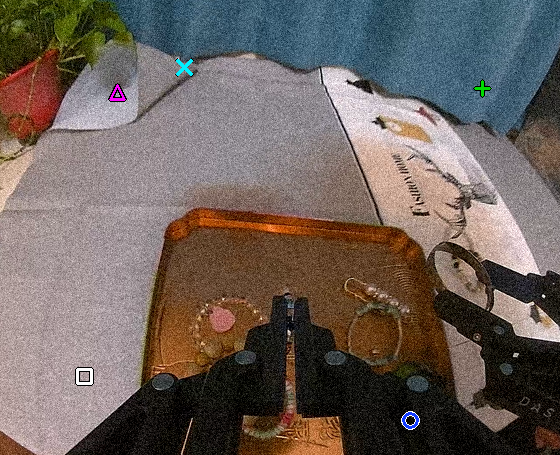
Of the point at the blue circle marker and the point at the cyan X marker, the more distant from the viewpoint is the point at the cyan X marker.
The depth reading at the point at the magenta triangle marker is 35.9 centimetres.
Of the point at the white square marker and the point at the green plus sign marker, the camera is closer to the point at the white square marker.
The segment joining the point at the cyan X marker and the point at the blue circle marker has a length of 55.0 centimetres.
